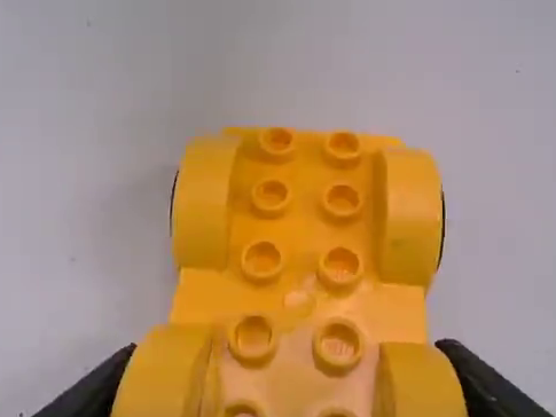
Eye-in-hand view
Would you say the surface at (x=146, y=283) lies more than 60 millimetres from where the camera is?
yes

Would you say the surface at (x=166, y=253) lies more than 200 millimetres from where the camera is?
no

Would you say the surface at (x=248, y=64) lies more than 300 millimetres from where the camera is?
no

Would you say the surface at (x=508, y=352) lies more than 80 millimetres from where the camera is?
yes

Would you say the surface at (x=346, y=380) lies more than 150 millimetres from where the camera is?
no

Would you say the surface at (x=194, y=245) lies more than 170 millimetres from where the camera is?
no

